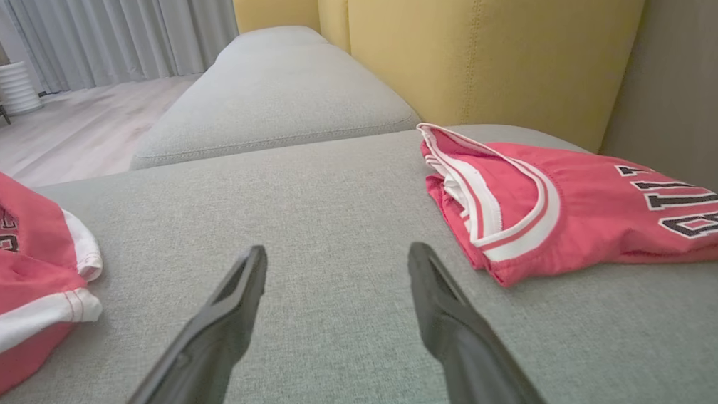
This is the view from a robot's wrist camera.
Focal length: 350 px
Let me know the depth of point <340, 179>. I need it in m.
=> 0.344 m
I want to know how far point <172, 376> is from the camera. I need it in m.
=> 0.059 m
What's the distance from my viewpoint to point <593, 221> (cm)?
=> 24.6 cm
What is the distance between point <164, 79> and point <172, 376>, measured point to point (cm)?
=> 382.8 cm
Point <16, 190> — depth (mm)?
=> 231 mm
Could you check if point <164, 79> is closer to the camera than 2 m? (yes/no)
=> no
